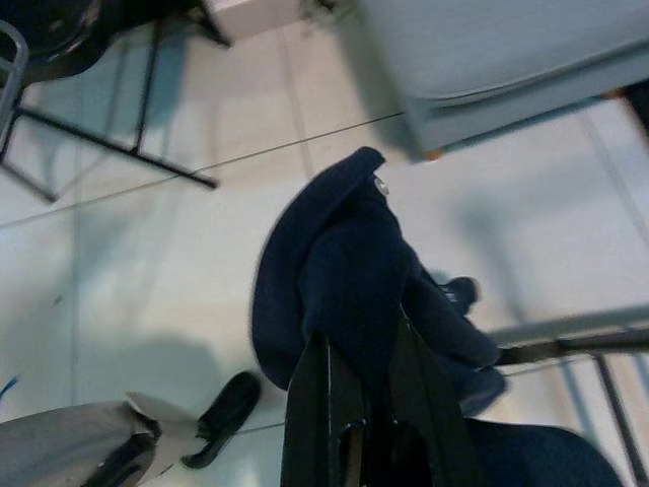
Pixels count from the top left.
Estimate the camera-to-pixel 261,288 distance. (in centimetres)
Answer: About 11 cm.
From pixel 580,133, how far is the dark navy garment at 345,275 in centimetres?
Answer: About 94 cm.
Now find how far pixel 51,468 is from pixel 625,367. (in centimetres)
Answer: About 78 cm.
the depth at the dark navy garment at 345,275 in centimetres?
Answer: About 9 cm.
